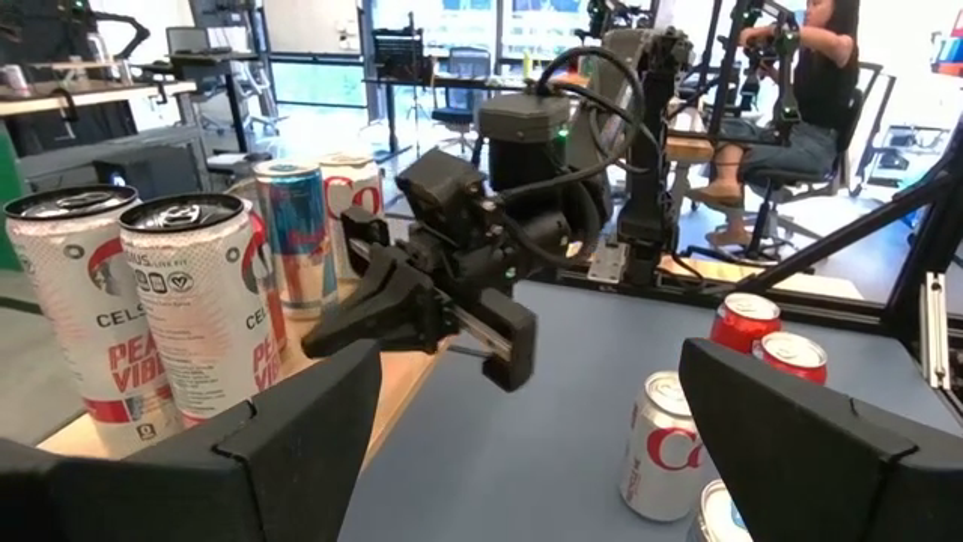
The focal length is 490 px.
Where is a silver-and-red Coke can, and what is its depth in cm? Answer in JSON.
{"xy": [659, 484], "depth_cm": 41.1}
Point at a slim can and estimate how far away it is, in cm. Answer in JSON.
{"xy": [188, 241], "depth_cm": 23.3}
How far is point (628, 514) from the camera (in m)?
0.438
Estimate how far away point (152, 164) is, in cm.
299.9
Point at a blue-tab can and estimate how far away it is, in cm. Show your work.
Position in the image: (289, 179)
Edge pixels: (286, 161), (309, 318)
Apparent size = √((309 - 286)² + (318 - 161)²) = 159 px
True size ≈ 13.7 cm
Depth = focal length · true size / apparent size = 490 · 13.7 / 159 = 42.2 cm
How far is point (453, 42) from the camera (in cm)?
433.0
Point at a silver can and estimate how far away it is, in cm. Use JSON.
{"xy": [710, 520], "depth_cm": 29.1}
